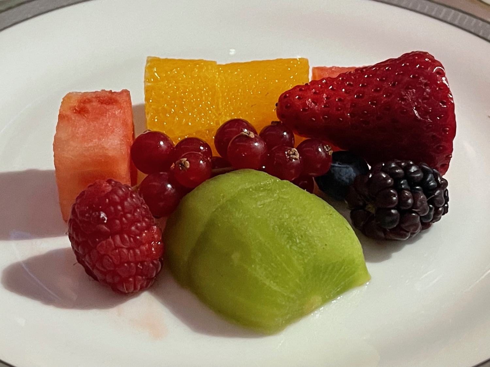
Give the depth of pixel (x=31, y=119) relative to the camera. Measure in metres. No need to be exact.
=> I'd estimate 0.23 metres.
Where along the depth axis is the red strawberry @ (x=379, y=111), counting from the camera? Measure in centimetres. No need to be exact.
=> Depth: 20 centimetres.
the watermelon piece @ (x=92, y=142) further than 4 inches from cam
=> yes
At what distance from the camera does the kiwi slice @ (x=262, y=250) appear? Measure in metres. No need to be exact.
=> I'd say 0.18 metres.
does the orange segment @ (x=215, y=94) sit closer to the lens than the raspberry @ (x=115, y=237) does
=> no
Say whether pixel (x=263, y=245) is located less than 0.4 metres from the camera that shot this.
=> yes
